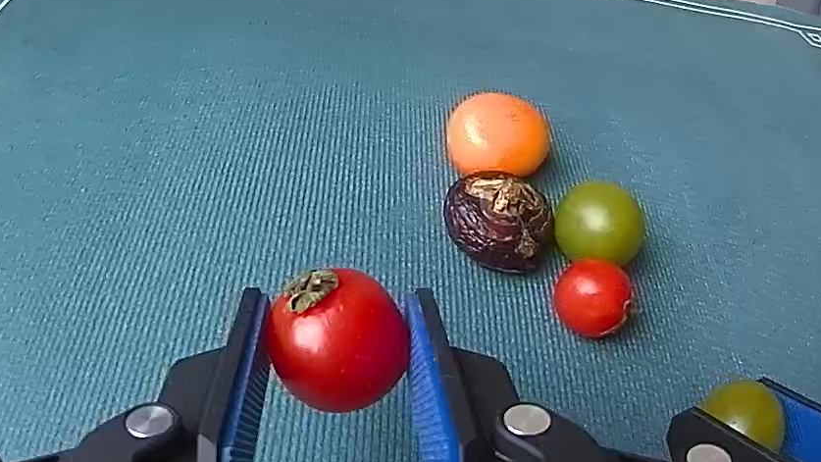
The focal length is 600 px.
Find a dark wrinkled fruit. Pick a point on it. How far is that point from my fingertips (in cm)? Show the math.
Where the fingertips would meet: pixel (332, 316), depth ≈ 13.1 cm
Dark wrinkled fruit: pixel (494, 216), depth ≈ 20.5 cm
Ahead = object depth - fingertip depth = 20.5 - 13.1 = 7.4 cm
Right of the fingertips ≈ 5.7 cm
Down from the fingertips ≈ -1.5 cm
Straight-line distance = √(ahead² + right² + down²) = √(7.4² + 5.7² + (-1.5)²) = 9.5 cm
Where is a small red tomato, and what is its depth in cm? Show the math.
Location: (336, 331)
Edges: (280, 377), (392, 301)
Span in pixels = √((392 - 280)² + (377 - 301)²) = 135 px
True span ≈ 2.6 cm
Distance = focal length × true span / span in pixels = 600 × 2.6 / 135 = 11.6 cm
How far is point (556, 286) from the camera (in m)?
0.195
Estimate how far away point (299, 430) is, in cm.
16.0
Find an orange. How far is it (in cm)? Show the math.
Location: (494, 131)
Edges: (445, 132), (549, 136)
Span in pixels = √((549 - 445)² + (136 - 132)²) = 104 px
True span ≈ 4.2 cm
Distance = focal length × true span / span in pixels = 600 × 4.2 / 104 = 24.2 cm
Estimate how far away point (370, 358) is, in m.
0.108
